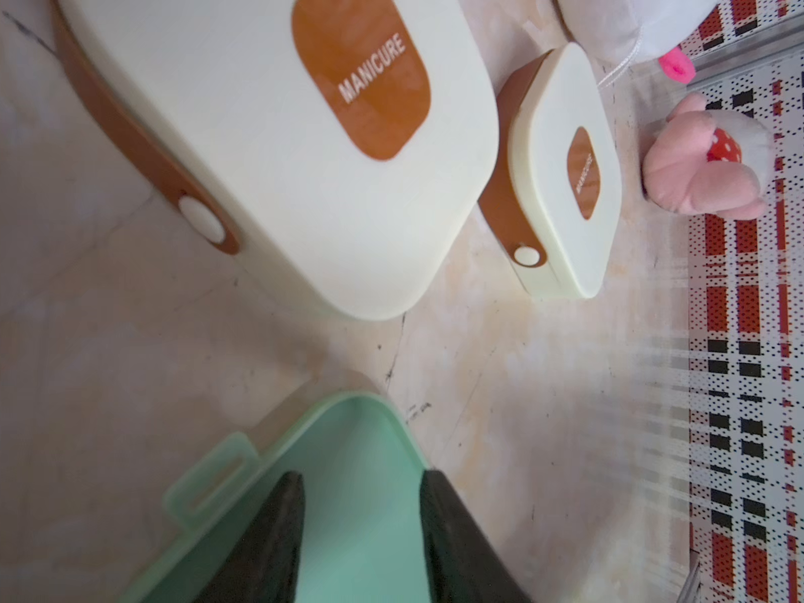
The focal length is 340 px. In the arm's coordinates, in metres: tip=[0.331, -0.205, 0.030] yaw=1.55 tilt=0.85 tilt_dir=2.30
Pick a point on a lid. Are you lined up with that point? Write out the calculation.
Lid: at (358, 521)
Where the gripper would land, going straight down: (335, 475)
Offset right in the image: about 0.009 m
Offset up in the image: about -0.016 m
Image right, in the arm's axes = (cos(yaw), sin(yaw)) = (cos(1.55), sin(1.55)) = (0.021, 1.000)
Image up, in the arm's axes = (-sin(yaw), cos(yaw)) = (-1.000, 0.021)
Move = offset right * image right + offset up * image up = 0.009 * (0.021, 1.000) + (-0.016) * (-1.000, 0.021) = (0.016, 0.009) m
Goal = tip + move = (0.331, -0.205) + (0.016, 0.009) = (0.347, -0.196) m
Length of the move = sqrt(0.016^2 + 0.009^2) = 0.018 m
Lined up (within 0.02 m)? 0.018 < 0.02, so yes
